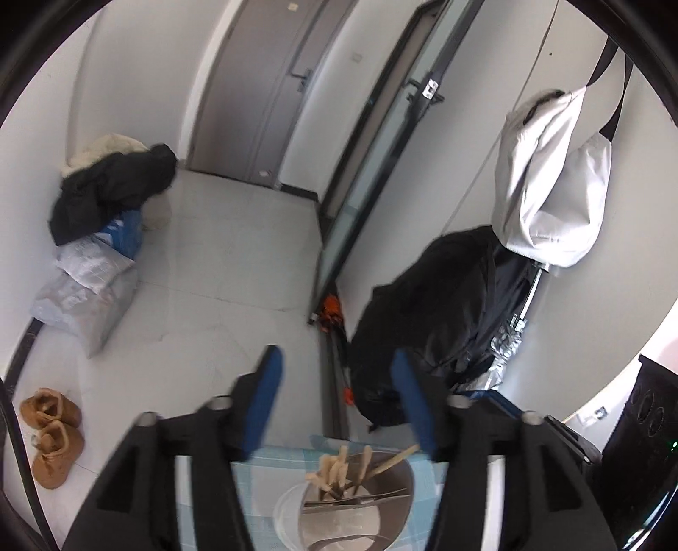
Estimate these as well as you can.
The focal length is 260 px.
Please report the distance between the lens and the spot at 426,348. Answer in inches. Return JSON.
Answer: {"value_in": 14.9}
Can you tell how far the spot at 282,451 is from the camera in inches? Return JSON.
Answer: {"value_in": 12.2}
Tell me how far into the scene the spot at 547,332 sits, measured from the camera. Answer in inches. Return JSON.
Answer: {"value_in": 12.8}
